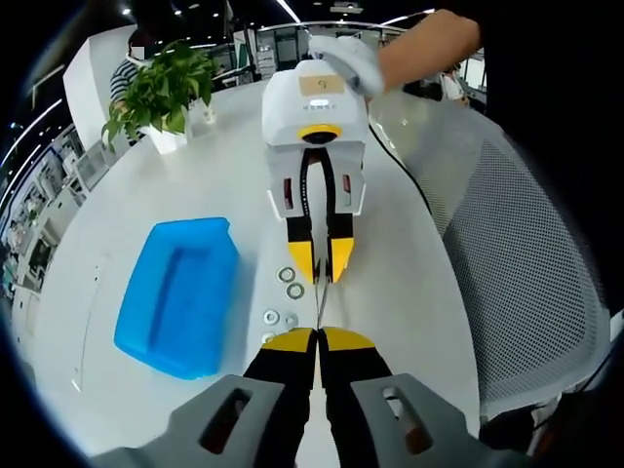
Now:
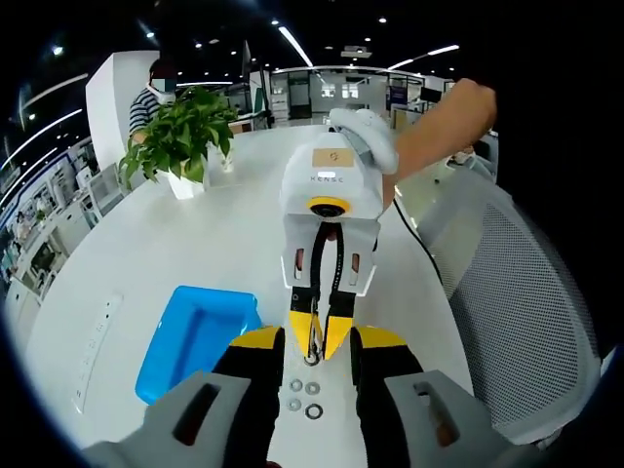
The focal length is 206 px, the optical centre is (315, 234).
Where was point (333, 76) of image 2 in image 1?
[323, 31]
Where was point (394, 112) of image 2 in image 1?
hidden
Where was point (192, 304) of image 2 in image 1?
[171, 244]
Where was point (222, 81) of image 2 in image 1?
[205, 44]
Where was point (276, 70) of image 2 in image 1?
[261, 28]
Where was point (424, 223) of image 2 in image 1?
[411, 156]
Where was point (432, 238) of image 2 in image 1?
[420, 170]
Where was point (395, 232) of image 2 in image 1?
[377, 160]
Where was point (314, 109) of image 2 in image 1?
hidden
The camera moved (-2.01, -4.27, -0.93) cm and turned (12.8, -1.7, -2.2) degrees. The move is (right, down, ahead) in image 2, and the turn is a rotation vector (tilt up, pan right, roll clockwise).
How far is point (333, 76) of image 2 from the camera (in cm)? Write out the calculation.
Match in image 1: (323, 31)
Lens distortion: too large to triangulate
Estimated depth ≈ 468.6 cm
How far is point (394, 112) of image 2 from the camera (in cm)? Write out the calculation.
Match in image 1: hidden, so can't triangulate
Estimated depth ≈ 449.8 cm
